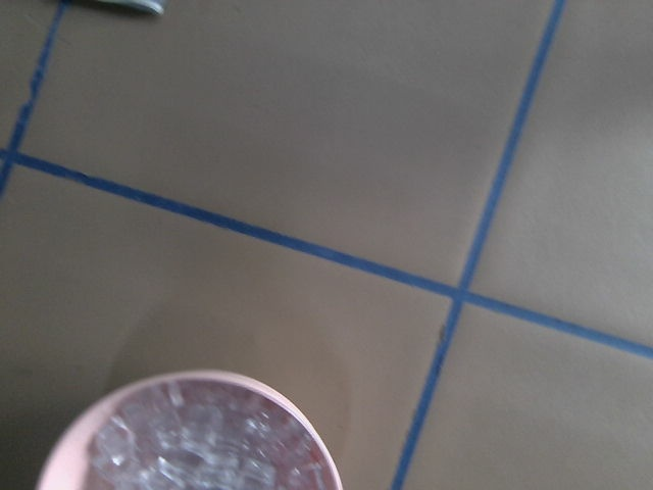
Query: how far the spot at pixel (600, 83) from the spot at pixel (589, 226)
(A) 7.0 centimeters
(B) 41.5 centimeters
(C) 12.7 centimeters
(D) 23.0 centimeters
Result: (C)
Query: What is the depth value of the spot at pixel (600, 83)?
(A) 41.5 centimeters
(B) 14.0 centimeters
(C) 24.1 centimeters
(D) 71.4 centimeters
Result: (A)
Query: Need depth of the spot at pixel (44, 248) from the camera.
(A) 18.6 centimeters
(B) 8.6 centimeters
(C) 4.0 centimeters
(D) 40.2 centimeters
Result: (D)
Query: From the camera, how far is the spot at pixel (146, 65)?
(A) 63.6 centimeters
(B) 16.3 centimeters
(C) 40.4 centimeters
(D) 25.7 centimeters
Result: (C)
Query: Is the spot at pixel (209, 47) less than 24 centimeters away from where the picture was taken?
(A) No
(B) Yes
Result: (A)
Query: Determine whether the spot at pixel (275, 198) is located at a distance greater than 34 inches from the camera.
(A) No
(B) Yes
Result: (A)
